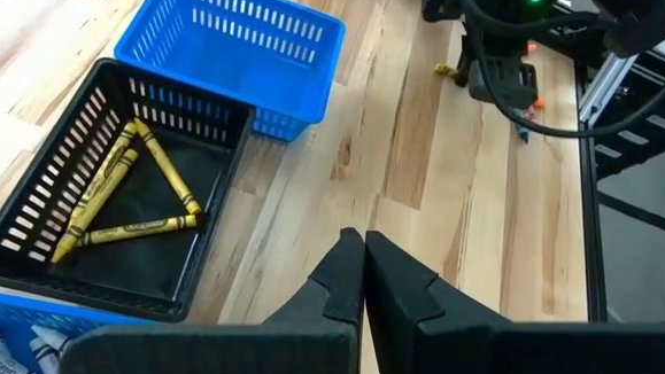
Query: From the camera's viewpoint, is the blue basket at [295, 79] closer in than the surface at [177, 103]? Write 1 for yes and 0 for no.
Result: 0
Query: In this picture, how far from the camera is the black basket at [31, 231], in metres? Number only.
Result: 0.220
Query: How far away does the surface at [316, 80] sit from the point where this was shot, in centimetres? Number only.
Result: 33.3
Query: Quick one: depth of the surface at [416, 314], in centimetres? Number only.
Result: 6.2
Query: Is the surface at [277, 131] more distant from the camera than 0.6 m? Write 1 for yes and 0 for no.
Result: 0
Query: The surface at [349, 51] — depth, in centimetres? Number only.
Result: 39.6
